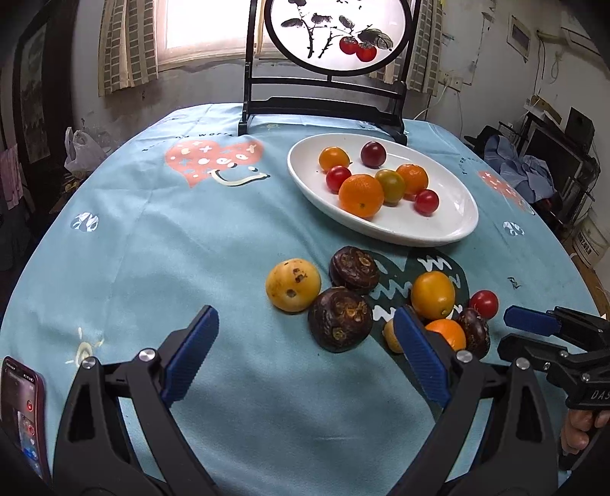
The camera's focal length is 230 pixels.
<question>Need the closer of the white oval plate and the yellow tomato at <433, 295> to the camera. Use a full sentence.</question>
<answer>Comparing the white oval plate with the yellow tomato at <433, 295>, the nearer to the camera is the yellow tomato.</answer>
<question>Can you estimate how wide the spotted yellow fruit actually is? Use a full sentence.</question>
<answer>The estimated width of the spotted yellow fruit is 0.035 m.</answer>
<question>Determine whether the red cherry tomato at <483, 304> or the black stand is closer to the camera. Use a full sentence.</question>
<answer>Of the red cherry tomato at <483, 304> and the black stand, nearest the camera position is the red cherry tomato.</answer>
